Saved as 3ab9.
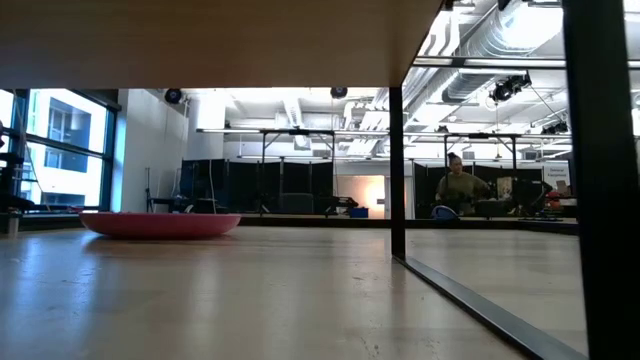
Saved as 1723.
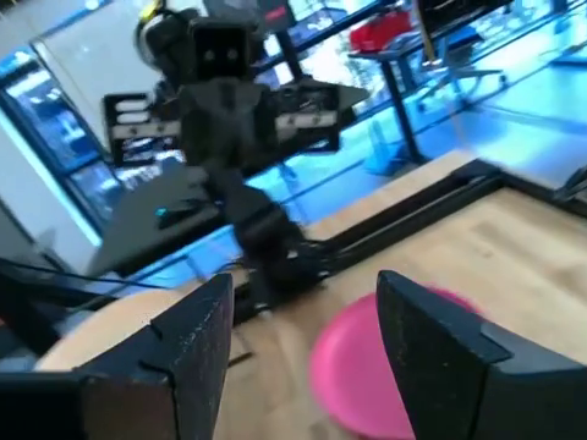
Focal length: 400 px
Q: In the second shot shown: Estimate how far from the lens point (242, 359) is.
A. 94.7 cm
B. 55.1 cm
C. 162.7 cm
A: B.
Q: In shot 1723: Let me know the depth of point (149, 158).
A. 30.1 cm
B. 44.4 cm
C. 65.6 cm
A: A.
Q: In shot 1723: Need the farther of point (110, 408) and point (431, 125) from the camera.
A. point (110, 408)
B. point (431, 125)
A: B.
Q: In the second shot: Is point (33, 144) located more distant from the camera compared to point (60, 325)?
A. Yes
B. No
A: A.
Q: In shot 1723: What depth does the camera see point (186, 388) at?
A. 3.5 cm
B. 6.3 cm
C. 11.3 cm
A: B.
